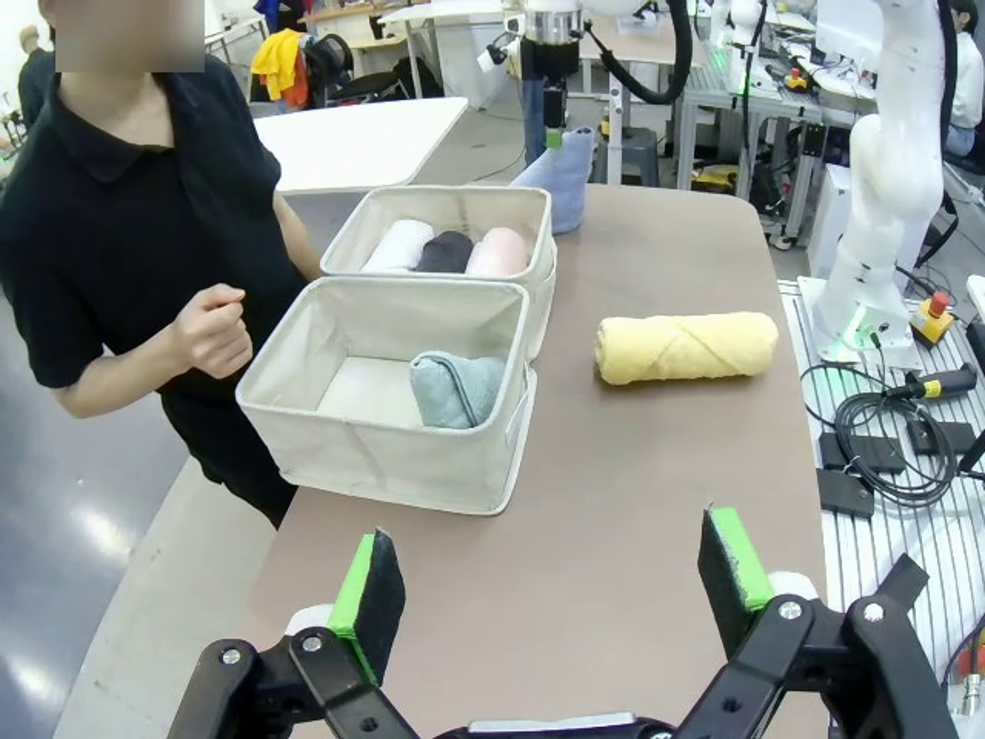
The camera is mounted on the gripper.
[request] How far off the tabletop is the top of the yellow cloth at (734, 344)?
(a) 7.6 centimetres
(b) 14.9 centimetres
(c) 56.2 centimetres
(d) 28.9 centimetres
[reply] (a) 7.6 centimetres
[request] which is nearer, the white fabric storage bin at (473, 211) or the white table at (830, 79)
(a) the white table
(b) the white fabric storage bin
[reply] (b) the white fabric storage bin
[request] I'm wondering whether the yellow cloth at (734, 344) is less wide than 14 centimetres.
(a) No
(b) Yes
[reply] (b) Yes
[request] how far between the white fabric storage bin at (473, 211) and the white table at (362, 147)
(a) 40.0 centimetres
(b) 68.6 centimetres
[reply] (b) 68.6 centimetres
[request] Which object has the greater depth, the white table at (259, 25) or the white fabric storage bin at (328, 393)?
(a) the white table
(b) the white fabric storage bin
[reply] (a) the white table
